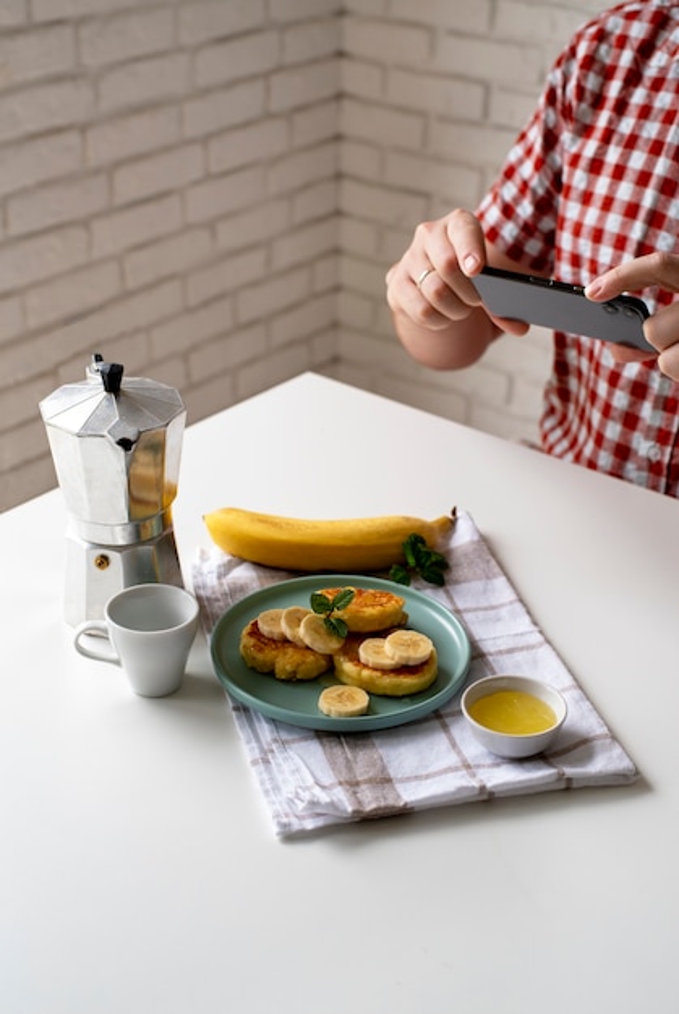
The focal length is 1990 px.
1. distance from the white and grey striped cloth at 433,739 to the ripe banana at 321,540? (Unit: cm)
25
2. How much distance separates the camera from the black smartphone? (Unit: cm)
161
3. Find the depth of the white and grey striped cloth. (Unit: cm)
139
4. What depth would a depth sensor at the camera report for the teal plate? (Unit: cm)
143
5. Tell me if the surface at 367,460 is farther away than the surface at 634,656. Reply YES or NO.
YES
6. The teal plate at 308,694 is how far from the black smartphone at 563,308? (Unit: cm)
40
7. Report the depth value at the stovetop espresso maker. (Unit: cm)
145
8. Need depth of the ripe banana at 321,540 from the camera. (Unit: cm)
158
